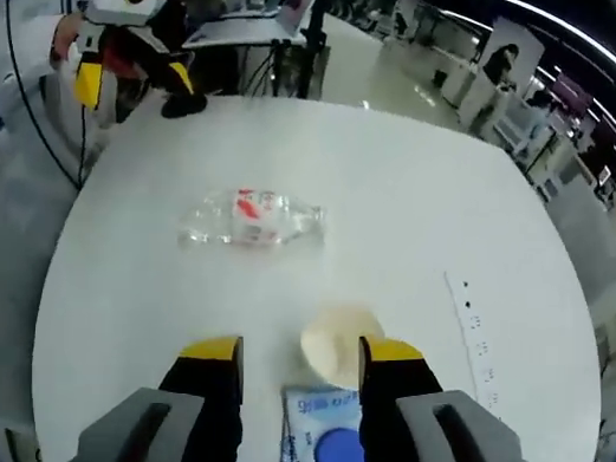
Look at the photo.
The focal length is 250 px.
Give me the width of the bottle @ [253, 218], please.
Answer: 62 millimetres
depth of the long white power strip @ [466, 308]
Answer: 279 millimetres
